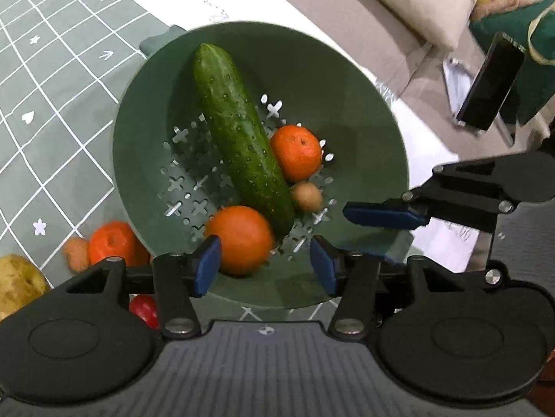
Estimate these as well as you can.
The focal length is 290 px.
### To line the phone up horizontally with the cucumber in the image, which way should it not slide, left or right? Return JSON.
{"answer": "right"}

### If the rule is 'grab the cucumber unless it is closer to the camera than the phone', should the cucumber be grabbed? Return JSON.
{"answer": "no"}

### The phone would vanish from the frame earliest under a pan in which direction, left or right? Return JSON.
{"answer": "left"}

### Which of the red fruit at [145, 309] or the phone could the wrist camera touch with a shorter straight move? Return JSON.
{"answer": "the red fruit"}

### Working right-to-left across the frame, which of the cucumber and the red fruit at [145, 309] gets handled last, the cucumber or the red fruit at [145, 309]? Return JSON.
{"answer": "the red fruit"}

